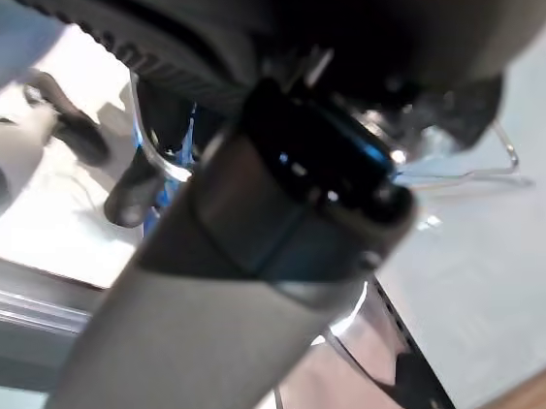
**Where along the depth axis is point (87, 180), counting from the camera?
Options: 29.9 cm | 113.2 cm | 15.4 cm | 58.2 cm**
58.2 cm

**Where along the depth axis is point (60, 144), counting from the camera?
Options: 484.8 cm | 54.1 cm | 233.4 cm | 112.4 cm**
54.1 cm

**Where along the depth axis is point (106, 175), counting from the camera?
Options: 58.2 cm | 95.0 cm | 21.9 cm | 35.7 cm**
58.2 cm

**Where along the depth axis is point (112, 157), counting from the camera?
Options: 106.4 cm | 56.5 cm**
56.5 cm

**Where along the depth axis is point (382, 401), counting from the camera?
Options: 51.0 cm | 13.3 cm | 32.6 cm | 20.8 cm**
51.0 cm

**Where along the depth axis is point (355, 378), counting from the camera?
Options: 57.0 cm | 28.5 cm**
57.0 cm

